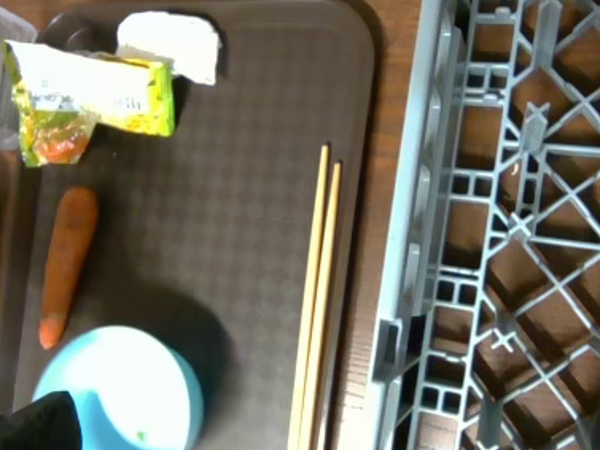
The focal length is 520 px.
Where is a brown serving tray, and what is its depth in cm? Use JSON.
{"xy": [193, 277], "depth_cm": 39.0}
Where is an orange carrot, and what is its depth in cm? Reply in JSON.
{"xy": [77, 221], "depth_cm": 39.7}
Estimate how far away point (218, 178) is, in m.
0.39
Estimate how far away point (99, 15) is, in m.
0.42
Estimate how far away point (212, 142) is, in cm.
38.9
